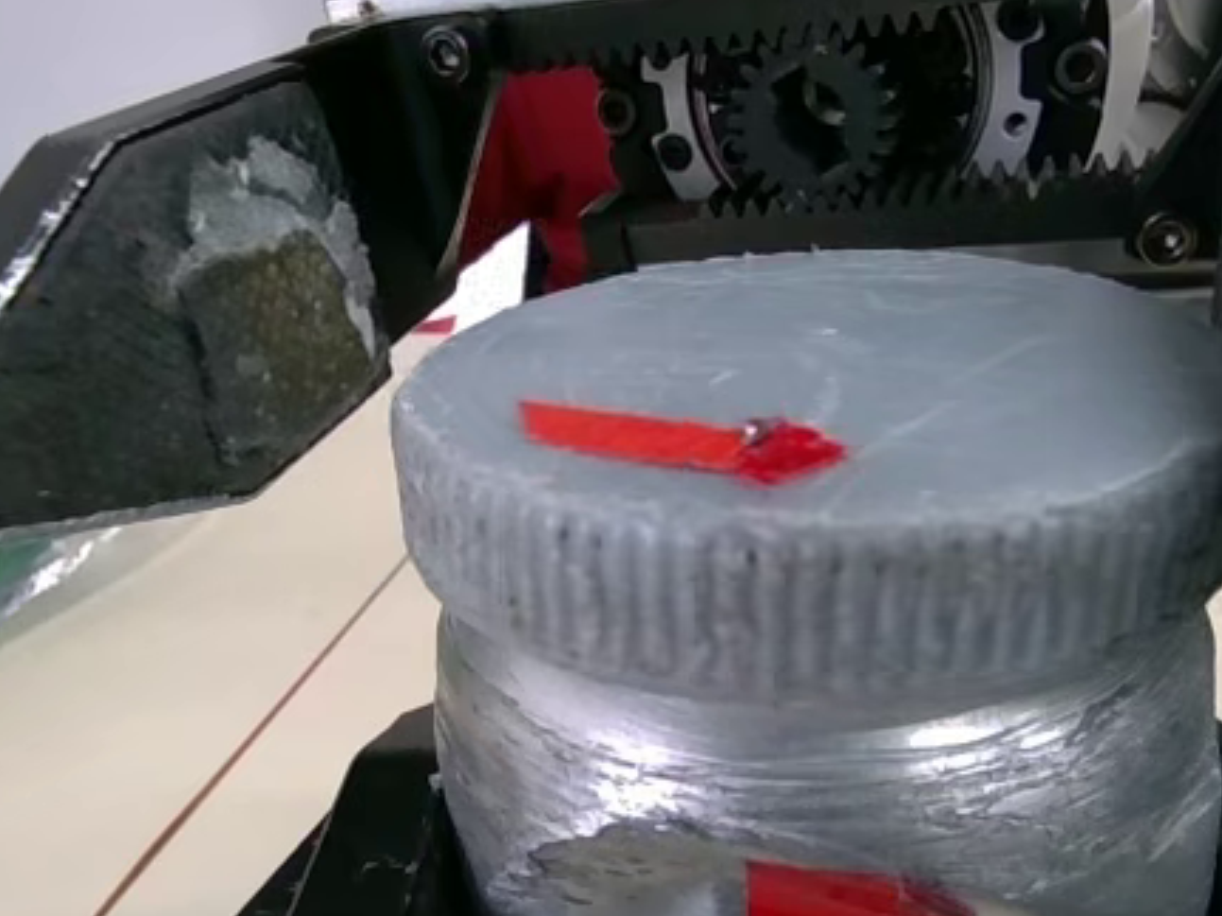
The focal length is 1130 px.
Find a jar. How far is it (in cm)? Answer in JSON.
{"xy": [832, 761], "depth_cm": 5.6}
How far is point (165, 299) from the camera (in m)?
0.068
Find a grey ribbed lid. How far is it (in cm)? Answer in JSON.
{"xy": [565, 557], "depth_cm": 5.4}
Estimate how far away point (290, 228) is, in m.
0.080
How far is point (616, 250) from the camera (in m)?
0.102
